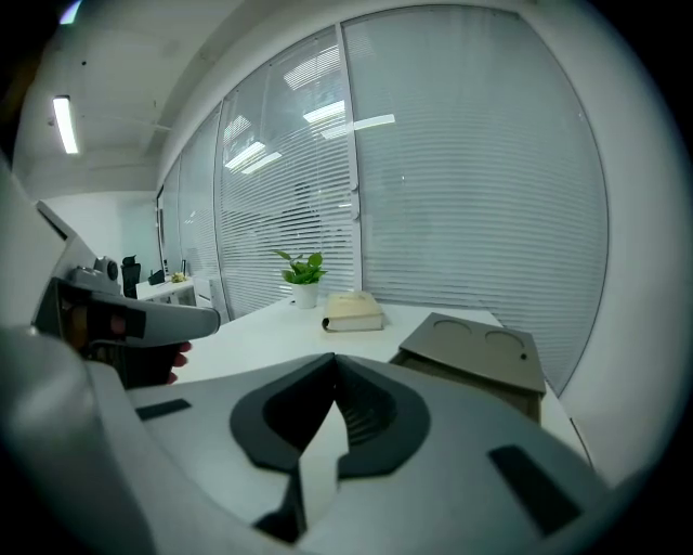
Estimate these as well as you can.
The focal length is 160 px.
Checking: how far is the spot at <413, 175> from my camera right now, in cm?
Approx. 47.7 cm

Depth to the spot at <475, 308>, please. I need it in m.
Approx. 0.471 m

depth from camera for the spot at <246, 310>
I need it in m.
Approx. 1.008 m

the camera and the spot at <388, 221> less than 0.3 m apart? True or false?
False

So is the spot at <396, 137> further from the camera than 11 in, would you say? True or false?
True

